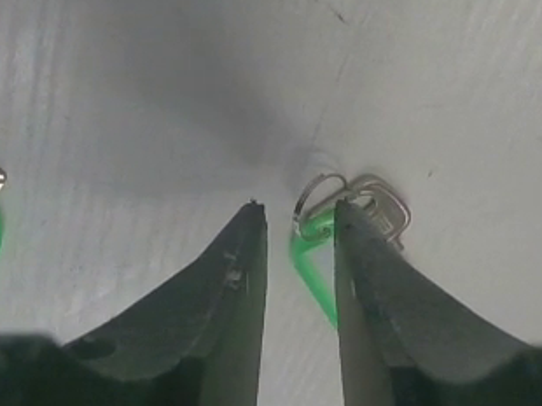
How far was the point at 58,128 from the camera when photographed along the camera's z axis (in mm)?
146

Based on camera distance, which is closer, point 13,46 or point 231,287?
point 231,287

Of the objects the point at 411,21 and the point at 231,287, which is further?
the point at 411,21

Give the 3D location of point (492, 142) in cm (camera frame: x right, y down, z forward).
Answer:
(5.7, -1.5, 17.2)

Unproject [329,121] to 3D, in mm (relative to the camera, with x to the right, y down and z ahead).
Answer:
(14, -19, 159)

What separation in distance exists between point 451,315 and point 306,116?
0.263ft

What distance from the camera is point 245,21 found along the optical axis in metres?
0.14

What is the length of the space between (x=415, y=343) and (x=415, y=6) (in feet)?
0.31

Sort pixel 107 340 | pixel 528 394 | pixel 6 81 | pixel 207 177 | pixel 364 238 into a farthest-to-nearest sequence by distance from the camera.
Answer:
pixel 207 177
pixel 6 81
pixel 364 238
pixel 107 340
pixel 528 394

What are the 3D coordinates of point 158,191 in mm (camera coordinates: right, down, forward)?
(-26, -3, 160)

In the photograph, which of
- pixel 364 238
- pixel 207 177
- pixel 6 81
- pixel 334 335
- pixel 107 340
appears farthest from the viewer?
pixel 334 335

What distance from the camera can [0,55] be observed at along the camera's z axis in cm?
13.5

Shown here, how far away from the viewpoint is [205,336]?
0.08 metres

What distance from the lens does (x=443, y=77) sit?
0.16 meters

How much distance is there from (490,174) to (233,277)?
10.2 cm

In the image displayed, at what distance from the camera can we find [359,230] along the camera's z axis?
0.402 ft

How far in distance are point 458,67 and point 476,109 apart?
0.01 meters

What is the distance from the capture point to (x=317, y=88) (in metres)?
0.15

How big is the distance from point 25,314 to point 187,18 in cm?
8.4

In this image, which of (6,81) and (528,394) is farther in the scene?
(6,81)

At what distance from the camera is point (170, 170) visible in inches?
6.19

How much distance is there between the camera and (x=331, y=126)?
159mm

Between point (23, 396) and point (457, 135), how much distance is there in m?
0.15
